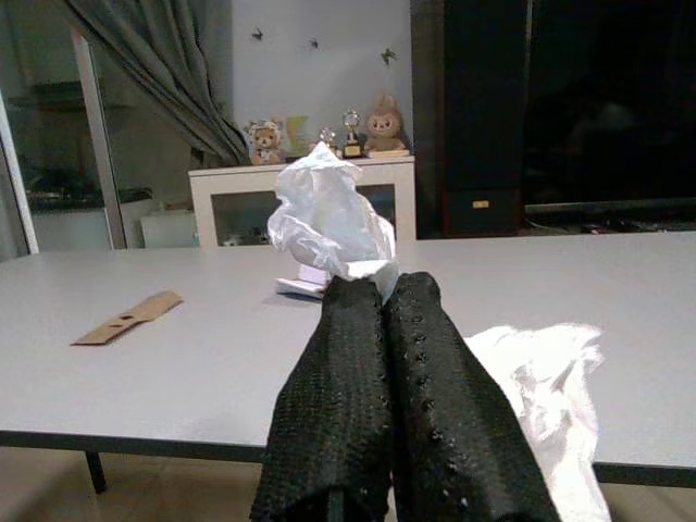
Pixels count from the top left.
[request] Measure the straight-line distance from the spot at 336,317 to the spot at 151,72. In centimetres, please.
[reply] 179.7
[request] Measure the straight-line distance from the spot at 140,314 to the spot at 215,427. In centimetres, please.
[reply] 32.3
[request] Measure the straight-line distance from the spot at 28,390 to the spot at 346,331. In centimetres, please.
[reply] 49.8
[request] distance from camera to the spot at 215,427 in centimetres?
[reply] 34.9
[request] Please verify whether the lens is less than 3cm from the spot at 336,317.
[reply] nope
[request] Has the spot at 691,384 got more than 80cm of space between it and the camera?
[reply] nope
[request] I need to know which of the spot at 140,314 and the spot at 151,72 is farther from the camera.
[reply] spot at 151,72
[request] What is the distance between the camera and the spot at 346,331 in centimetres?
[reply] 7.2
